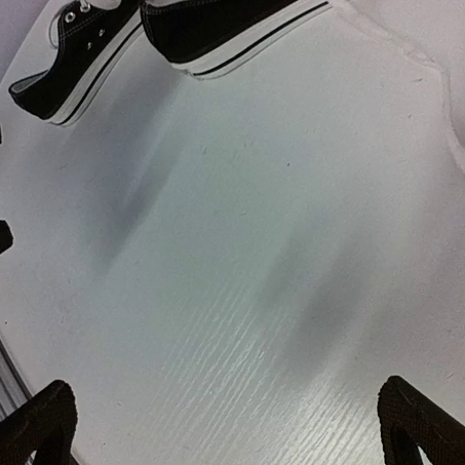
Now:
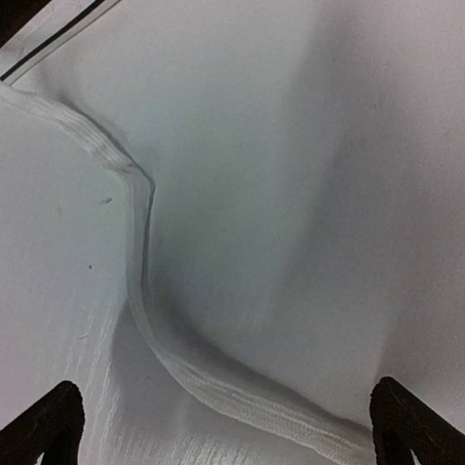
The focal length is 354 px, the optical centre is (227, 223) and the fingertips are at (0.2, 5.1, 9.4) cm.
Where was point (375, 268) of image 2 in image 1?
out of view
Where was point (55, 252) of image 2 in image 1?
[381, 108]
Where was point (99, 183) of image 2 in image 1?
[411, 70]
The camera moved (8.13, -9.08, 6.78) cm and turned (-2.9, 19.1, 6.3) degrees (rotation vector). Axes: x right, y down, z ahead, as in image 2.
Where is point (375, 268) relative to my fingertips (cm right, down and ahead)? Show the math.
In image 1: out of view, so can't triangulate
Depth ≈ 10.1 cm
Right of the camera ≈ 4.5 cm
Down from the camera ≈ 1.4 cm
Offset = (right, down, depth) - fingertips = (4.5, 1.4, 10.1) - (0.2, 5.1, 9.4) = (4.3, -3.7, 0.7) cm
Between the fingers? no
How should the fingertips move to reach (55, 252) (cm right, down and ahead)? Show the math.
In image 1: (381, 108)
Lens distortion: too large to triangulate
Depth ≈ 12.4 cm
Right of the camera ≈ -6.5 cm
Down from the camera ≈ 1.1 cm
Offset = (right, down, depth) - fingertips = (-6.5, 1.1, 12.4) - (0.2, 5.1, 9.4) = (-6.7, -4.0, 3.0) cm
Between the fingers? no
